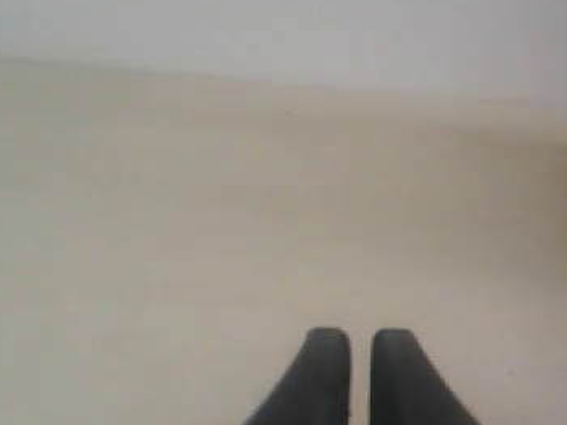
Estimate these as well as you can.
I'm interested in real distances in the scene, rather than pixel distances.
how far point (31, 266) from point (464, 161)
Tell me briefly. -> Around 30.5 cm, point to point.
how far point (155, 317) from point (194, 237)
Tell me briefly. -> Around 7.6 cm, point to point.
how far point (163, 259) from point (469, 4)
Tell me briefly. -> Around 33.2 cm, point to point.
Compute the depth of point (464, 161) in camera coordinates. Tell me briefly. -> Around 58.1 cm.
